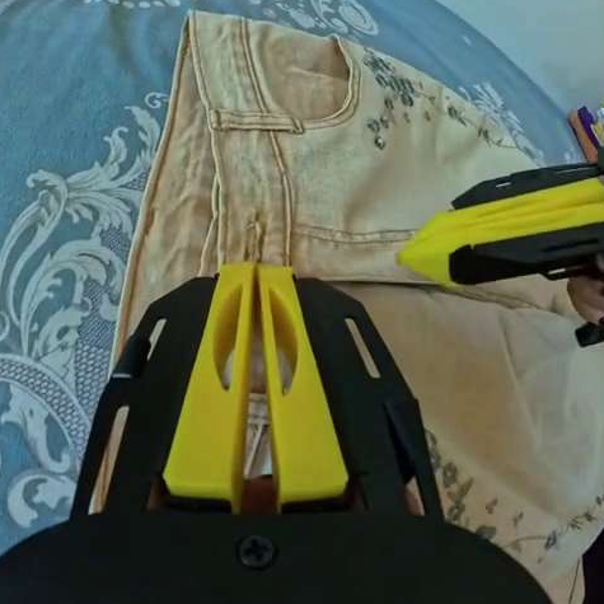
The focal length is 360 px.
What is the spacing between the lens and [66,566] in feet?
0.132

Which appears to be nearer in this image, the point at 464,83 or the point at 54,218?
the point at 54,218

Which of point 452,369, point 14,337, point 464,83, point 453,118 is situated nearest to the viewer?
point 14,337

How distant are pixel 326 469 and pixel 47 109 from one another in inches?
11.97

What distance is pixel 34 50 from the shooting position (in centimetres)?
21.1

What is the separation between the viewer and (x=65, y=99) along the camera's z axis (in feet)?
0.709

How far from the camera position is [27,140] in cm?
19.4

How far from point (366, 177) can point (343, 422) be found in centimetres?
27.0

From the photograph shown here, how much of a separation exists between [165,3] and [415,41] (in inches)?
18.09

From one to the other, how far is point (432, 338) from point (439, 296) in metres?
0.041

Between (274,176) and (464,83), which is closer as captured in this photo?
(274,176)

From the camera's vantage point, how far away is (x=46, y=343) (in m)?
0.171

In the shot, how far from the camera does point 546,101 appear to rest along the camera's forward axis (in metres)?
0.901

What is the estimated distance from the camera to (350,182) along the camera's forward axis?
0.953ft

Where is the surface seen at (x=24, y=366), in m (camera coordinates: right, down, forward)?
(-0.154, 0.039, 0.161)

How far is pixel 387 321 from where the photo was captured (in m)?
0.273

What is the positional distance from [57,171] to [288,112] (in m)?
0.196

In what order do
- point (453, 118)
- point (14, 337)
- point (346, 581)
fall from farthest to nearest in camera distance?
1. point (453, 118)
2. point (14, 337)
3. point (346, 581)

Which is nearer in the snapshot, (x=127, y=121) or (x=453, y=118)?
(x=127, y=121)

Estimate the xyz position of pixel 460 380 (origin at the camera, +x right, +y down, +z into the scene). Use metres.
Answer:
(0.131, 0.065, 0.278)

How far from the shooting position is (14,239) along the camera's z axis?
176mm

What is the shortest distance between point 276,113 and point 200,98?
6.7 centimetres

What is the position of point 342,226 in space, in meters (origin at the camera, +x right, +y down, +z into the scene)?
(0.032, -0.058, 0.273)
